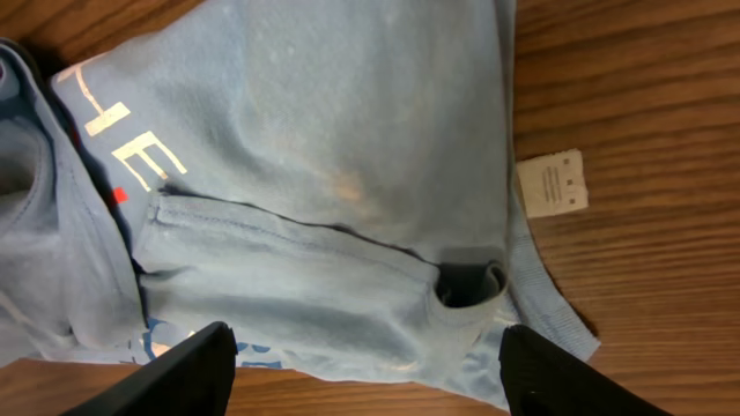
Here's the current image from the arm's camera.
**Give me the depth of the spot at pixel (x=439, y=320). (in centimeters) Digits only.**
14.6

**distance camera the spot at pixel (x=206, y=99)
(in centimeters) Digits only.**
14.4

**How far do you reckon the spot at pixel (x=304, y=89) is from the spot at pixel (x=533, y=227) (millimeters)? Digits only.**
107

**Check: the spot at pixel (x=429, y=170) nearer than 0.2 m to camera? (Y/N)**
Y.

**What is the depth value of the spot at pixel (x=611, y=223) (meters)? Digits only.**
0.148

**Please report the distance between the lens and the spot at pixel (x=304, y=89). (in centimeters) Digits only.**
12.6

